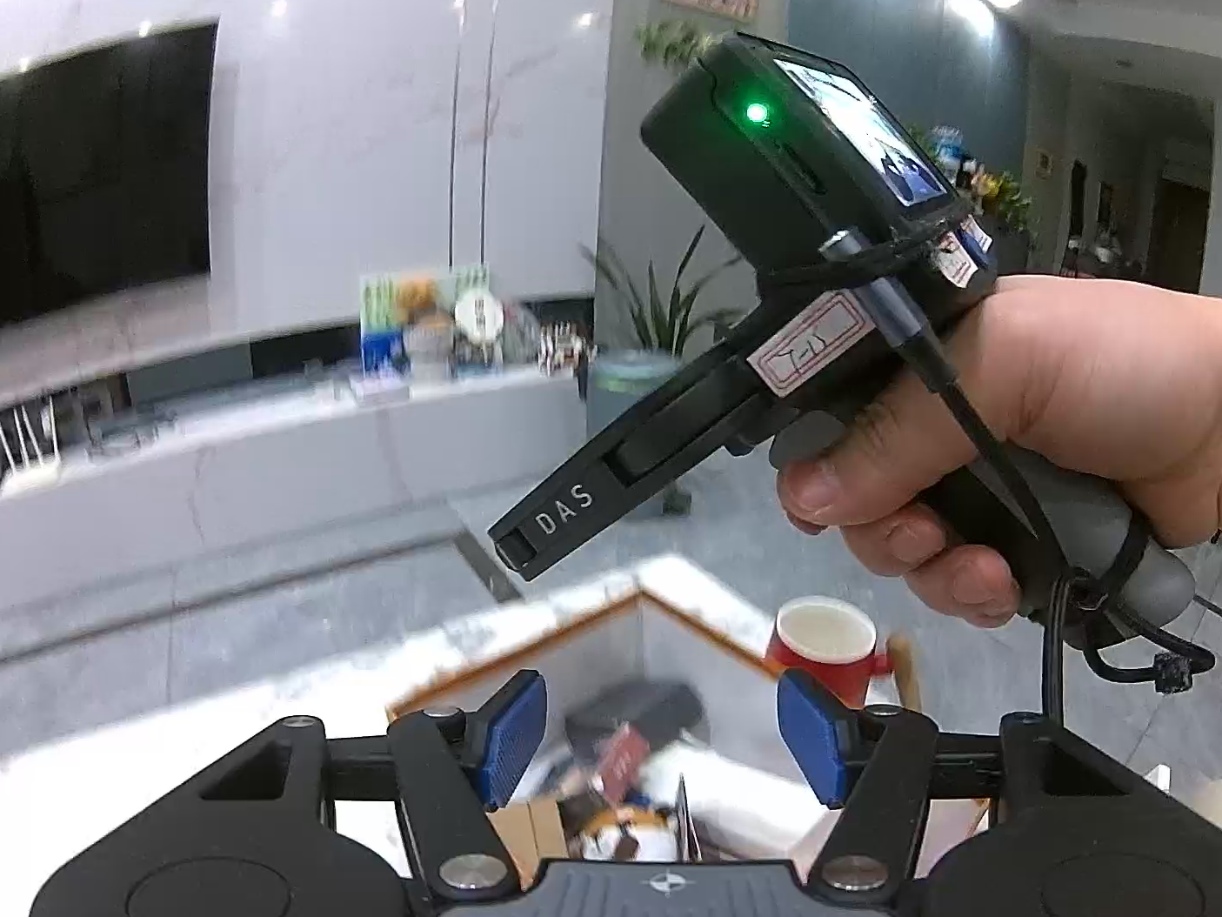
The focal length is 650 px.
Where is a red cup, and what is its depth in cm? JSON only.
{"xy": [836, 659], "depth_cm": 43.5}
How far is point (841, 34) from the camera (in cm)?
204.4
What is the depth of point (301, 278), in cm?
144.4
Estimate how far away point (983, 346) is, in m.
0.129
